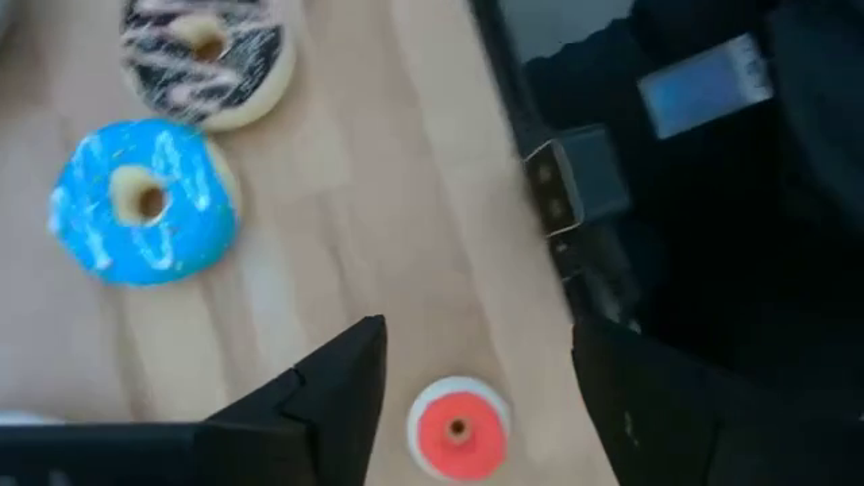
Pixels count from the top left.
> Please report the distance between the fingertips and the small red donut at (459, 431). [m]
0.117 metres
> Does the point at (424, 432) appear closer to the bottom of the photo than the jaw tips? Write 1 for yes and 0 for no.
1
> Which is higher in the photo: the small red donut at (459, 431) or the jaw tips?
the jaw tips
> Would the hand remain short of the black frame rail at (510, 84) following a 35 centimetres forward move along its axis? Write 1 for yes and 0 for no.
0
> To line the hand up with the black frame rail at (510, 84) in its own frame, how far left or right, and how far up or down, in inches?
right by 1.3 inches and up by 2.3 inches
